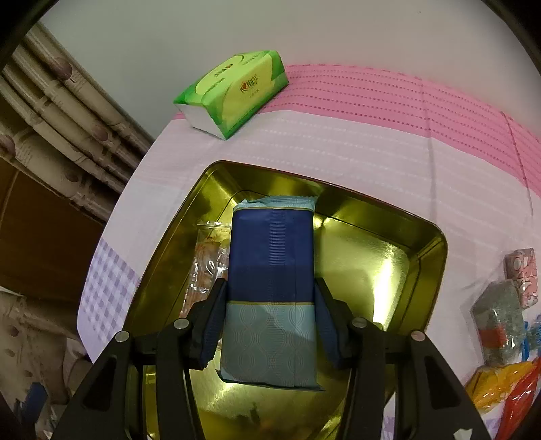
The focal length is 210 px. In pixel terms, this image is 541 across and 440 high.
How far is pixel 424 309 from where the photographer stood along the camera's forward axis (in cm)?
8.1

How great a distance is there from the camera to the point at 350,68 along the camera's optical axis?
0.743 ft

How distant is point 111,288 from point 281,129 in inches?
11.89

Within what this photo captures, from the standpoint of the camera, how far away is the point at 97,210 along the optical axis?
64.1cm

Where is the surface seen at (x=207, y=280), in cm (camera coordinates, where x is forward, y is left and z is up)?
(15.2, 4.8, -3.9)

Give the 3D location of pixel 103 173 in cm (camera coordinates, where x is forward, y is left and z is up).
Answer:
(61.2, 65.8, 22.3)

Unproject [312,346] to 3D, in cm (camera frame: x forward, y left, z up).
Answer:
(9.7, -2.2, -6.1)

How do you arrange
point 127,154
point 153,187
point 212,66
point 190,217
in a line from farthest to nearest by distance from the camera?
point 127,154 > point 212,66 > point 153,187 > point 190,217

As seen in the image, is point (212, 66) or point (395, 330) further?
point (212, 66)

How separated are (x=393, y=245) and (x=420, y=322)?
2.58 inches

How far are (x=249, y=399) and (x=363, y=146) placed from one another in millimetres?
243

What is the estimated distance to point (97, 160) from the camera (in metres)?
0.58

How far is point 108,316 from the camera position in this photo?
20.5 cm

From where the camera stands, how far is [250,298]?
0.11 m

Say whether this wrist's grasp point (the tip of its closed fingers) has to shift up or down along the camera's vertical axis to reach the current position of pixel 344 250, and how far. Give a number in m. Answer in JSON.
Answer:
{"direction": "up", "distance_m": 0.022}

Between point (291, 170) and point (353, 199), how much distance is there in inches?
3.46

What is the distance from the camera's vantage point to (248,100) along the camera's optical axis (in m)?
0.22

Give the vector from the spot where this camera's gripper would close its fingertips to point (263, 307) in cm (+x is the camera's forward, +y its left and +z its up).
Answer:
(-2.4, 0.4, -0.5)

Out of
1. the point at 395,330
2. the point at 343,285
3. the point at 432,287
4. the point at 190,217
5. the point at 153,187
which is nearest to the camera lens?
the point at 432,287

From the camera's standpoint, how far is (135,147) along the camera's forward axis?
71.4cm

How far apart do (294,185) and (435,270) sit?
0.10 meters

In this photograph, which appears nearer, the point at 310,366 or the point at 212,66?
the point at 310,366

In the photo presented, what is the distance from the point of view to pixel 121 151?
650mm

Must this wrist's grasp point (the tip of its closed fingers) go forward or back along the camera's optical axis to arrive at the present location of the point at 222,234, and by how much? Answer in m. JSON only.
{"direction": "forward", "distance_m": 0.036}

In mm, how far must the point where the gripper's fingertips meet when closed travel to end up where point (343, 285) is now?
51

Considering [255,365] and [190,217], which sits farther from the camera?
[190,217]

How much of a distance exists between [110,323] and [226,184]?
0.807 feet
